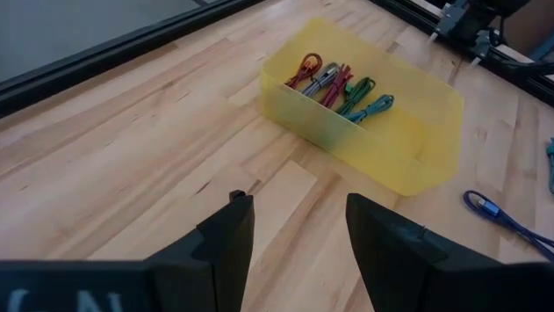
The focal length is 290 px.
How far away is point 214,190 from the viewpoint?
12.18 inches

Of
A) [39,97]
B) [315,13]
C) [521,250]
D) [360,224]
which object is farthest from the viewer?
[315,13]

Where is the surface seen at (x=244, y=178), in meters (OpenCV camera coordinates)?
(-0.037, 0.026, 0.327)

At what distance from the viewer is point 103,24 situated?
174.9 centimetres

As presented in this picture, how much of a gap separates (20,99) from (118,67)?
0.374 feet

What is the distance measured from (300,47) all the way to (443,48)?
1.394 feet

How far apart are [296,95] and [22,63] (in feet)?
5.81

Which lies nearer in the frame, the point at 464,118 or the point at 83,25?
the point at 464,118

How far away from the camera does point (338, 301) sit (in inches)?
10.80

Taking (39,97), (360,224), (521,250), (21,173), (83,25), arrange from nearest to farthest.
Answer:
(360,224)
(21,173)
(39,97)
(521,250)
(83,25)

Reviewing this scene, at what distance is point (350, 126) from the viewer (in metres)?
0.31

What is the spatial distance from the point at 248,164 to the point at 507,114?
54.4 cm

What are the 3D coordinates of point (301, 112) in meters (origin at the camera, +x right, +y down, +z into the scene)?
(0.029, -0.052, 0.337)

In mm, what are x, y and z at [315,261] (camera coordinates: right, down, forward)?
(40, 109, 291)

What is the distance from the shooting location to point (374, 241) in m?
0.08

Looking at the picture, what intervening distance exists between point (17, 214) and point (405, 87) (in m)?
0.48

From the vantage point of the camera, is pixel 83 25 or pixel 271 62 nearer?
pixel 271 62

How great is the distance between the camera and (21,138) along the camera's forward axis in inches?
11.41

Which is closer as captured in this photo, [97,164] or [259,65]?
[97,164]

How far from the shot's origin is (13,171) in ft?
0.89

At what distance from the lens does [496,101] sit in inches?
22.49

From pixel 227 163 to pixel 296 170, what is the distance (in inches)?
3.29

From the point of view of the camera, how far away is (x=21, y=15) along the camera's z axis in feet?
5.34
